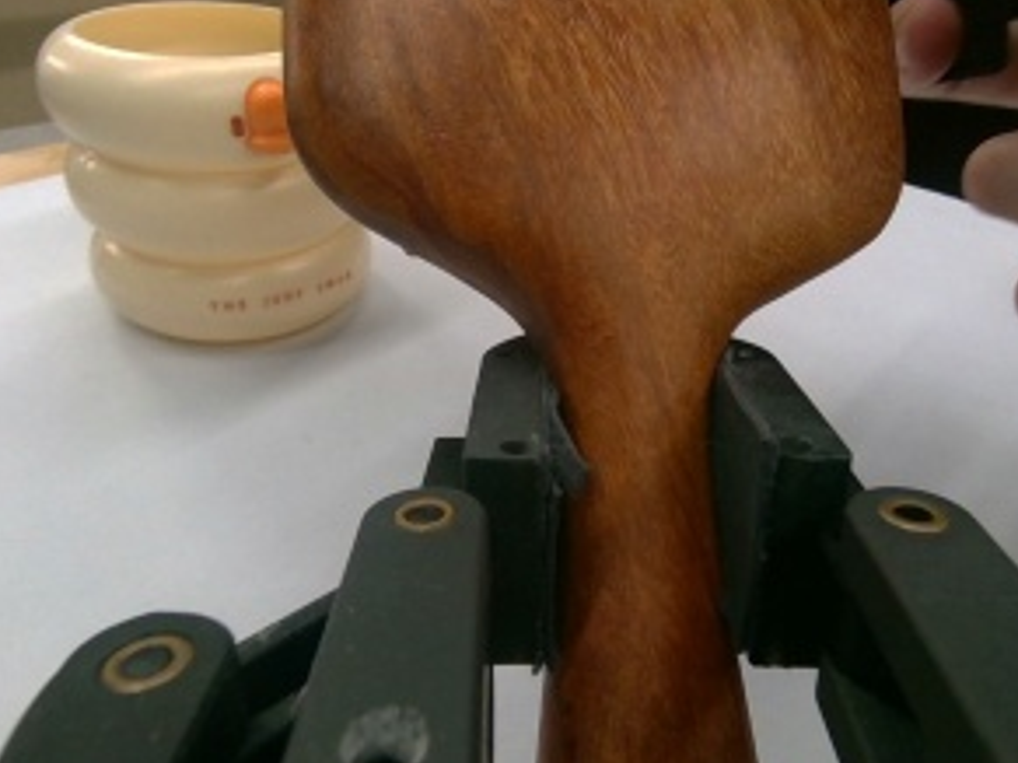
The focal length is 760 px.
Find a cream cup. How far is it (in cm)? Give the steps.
Pixel: (250, 302)
Opposite edges: (104, 291), (362, 280)
Size in the image = √((362 − 104)² + (291 − 280)²) = 258 px
Real size ≈ 9.1 cm
Distance from the camera = focal length × real size / size in the image = 760 × 9.1 / 258 = 26.8 cm
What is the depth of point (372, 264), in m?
0.340
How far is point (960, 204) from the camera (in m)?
0.445
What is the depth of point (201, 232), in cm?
24.7
